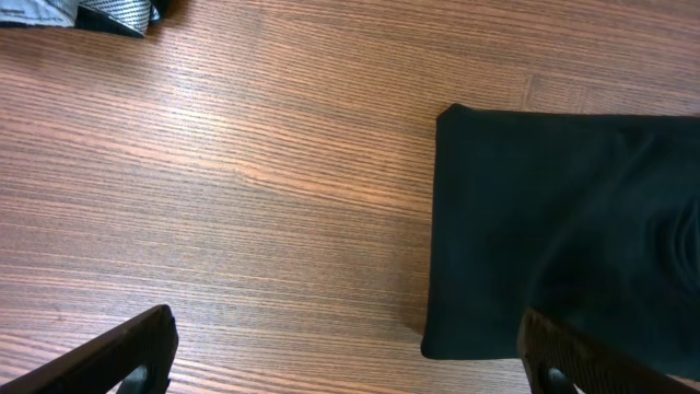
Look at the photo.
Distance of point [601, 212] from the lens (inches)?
Approximately 8.9 inches
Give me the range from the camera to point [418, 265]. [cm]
Approximately 22.6 centimetres
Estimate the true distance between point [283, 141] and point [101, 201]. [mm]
Approximately 115 millimetres
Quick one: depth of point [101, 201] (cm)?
Approximately 21.0 centimetres
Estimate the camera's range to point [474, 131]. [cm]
Approximately 21.6 centimetres
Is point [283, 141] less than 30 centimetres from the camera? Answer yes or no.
Yes
